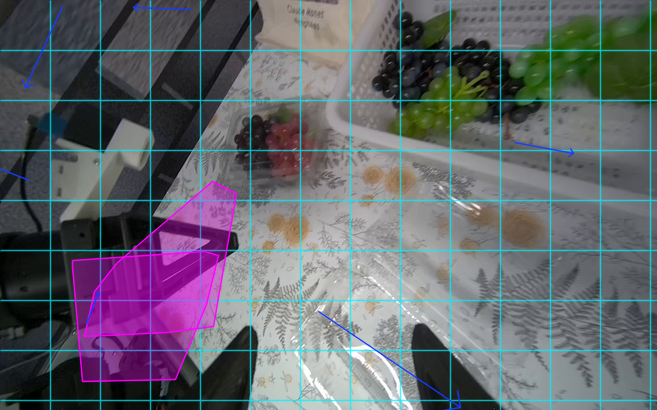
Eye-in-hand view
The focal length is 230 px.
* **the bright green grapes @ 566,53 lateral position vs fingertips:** Right by 245 millimeters.
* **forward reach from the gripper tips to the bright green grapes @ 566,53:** 222 millimeters.
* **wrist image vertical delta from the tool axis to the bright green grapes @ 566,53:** Up by 115 millimeters.
